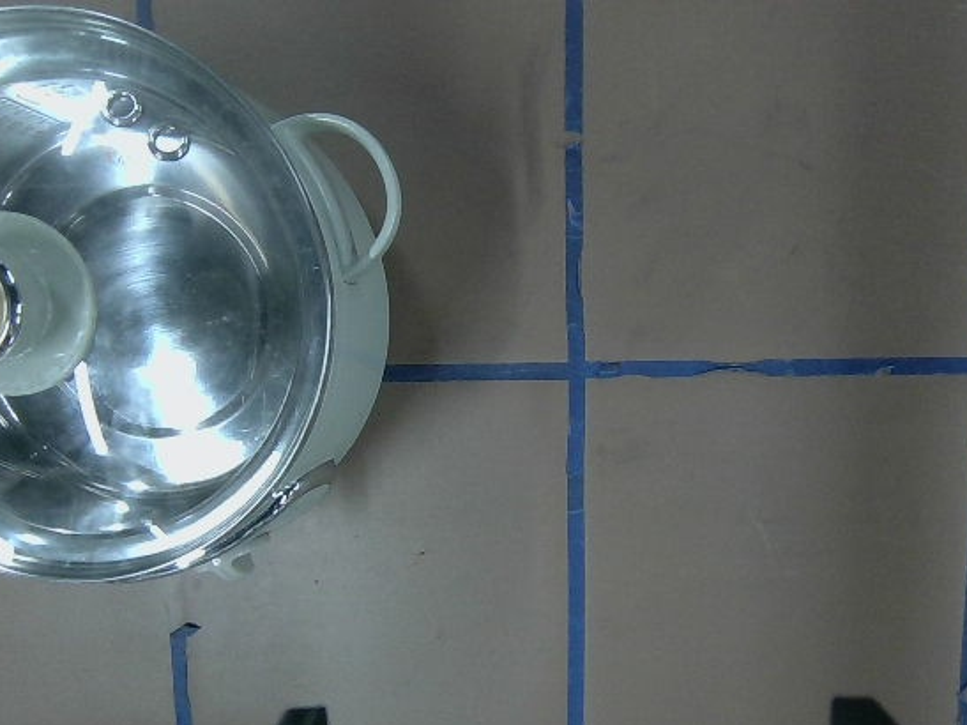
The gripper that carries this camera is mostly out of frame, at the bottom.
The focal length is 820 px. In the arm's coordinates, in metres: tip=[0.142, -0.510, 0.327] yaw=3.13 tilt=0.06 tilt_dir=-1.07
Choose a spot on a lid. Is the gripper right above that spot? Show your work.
Lid: pixel (138, 292)
Spot straight below the gripper: (552, 490)
Error right in the picture ≈ -0.212 m
Error up in the picture ≈ 0.116 m
Picture right, in the arm's axes = (cos(yaw), sin(yaw)) = (cos(3.13), sin(3.13)) = (-1.000, 0.012)
Picture up, in the arm's axes = (-sin(yaw), cos(yaw)) = (-0.012, -1.000)
Move = error right · picture right + error up · picture up = -0.212 · (-1.000, 0.012) + 0.116 · (-0.012, -1.000) = (0.211, -0.119) m
New position = tip + move = (0.142, -0.510) + (0.211, -0.119) = (0.353, -0.629) m
Distance to move = √(0.211² + (-0.119)²) = 0.242 m
Lined up (within 0.02 m)? 0.242 ≥ 0.02, so no
